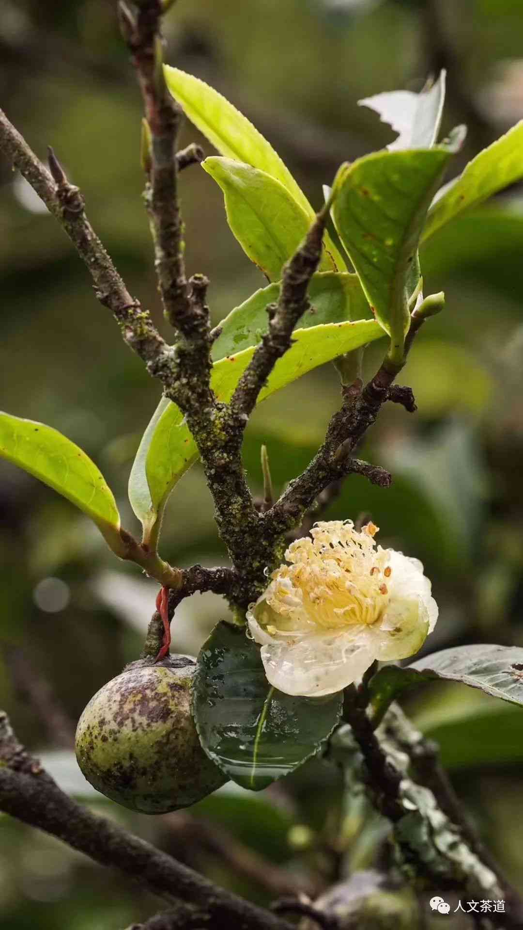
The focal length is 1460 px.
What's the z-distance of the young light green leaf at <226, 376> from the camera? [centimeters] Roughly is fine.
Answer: about 23 cm
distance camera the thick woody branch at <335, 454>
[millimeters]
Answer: about 229 mm
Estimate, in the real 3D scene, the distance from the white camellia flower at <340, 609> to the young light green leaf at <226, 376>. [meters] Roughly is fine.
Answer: about 0.04 m
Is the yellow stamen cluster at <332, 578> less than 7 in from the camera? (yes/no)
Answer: no
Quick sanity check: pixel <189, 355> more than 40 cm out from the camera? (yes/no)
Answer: no
